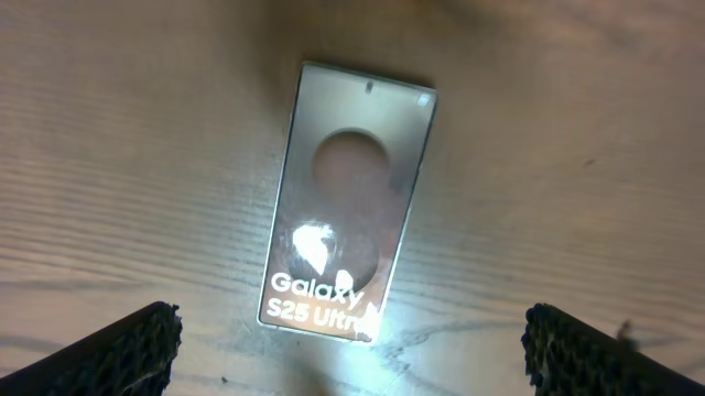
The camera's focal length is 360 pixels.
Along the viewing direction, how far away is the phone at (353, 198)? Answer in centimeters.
Roughly 21 cm
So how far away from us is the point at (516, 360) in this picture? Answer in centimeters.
Roughly 25 cm
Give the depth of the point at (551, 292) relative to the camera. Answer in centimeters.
Roughly 24 cm
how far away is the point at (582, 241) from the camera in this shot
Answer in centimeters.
Roughly 23 cm
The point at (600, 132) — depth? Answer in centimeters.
Roughly 21 cm
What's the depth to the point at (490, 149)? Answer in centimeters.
Roughly 21 cm
